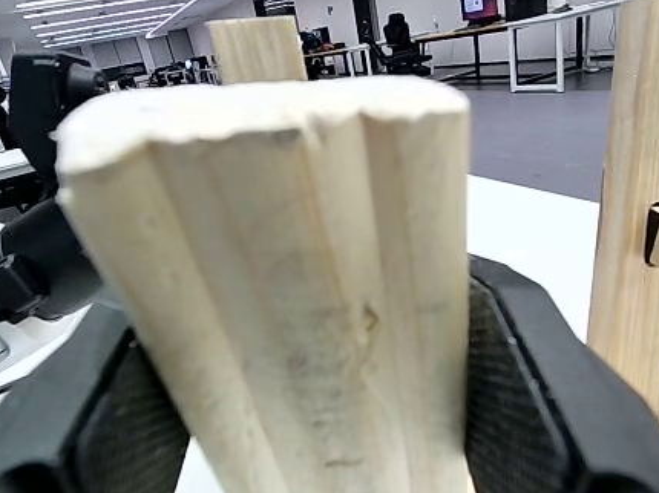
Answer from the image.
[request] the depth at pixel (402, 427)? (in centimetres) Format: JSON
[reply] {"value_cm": 7.4}
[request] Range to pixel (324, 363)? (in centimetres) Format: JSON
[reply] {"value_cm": 6.7}
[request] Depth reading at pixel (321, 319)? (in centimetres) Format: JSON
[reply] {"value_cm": 6.4}
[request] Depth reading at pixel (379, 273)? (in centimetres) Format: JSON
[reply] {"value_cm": 6.2}
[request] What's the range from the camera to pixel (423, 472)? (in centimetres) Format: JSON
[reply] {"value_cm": 7.9}
